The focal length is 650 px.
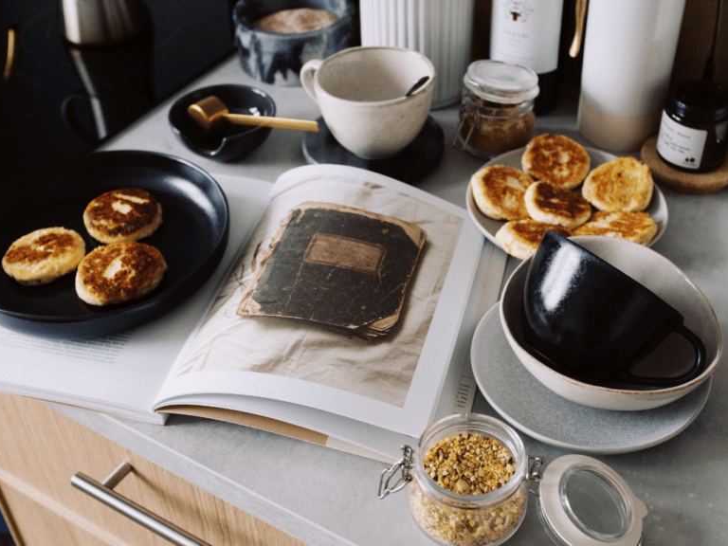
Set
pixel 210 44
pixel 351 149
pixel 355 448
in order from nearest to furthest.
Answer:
pixel 355 448
pixel 351 149
pixel 210 44

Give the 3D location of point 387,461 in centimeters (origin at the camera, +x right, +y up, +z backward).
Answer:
(2, -16, -56)

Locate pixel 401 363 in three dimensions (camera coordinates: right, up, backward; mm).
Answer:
(35, -84, -607)

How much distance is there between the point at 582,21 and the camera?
0.84m

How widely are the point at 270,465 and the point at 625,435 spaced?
300mm

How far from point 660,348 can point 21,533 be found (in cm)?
97

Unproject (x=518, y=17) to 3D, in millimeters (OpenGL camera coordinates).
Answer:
(197, 327, -831)

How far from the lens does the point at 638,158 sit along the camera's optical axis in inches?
33.6

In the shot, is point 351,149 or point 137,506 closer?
point 137,506

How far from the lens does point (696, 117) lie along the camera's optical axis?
737 mm

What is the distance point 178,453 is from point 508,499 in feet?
0.96

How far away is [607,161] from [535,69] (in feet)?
0.54

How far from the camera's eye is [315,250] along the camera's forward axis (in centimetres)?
70

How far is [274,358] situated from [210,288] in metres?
0.16

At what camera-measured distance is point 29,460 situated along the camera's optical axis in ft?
2.68

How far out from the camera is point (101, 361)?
25.6 inches

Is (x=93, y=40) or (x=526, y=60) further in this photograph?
(x=93, y=40)

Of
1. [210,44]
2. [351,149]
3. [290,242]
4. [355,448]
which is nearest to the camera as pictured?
[355,448]

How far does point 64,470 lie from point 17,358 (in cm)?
21

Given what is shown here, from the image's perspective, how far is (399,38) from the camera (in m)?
0.91

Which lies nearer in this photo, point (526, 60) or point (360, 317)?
point (360, 317)

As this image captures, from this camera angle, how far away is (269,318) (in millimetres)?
638

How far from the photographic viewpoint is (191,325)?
69 centimetres
